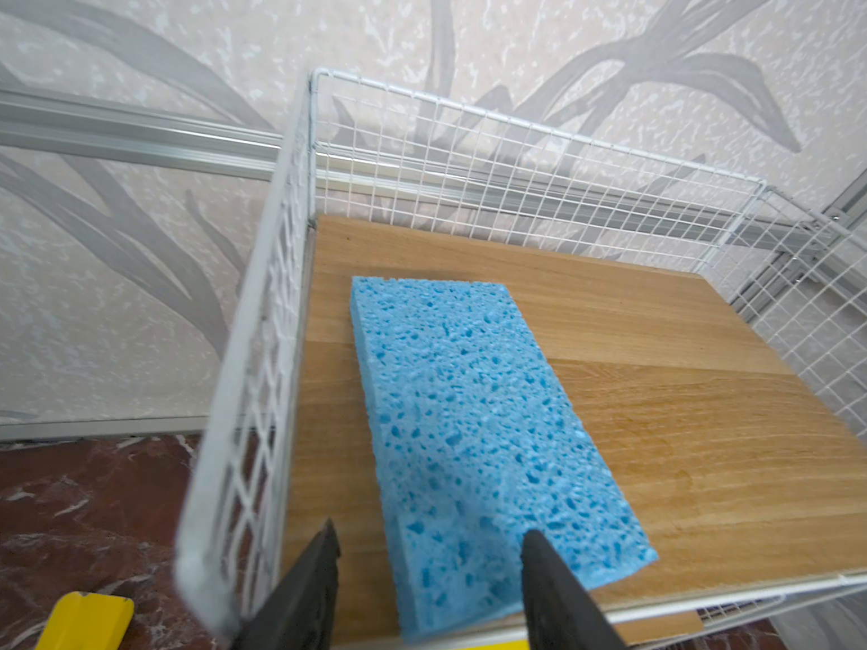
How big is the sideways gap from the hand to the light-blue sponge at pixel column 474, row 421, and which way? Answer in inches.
Right 0.7in.
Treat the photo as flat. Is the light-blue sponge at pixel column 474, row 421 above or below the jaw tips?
Above.
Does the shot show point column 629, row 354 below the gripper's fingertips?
No.
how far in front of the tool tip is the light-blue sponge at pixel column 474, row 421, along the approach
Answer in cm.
4.0cm.
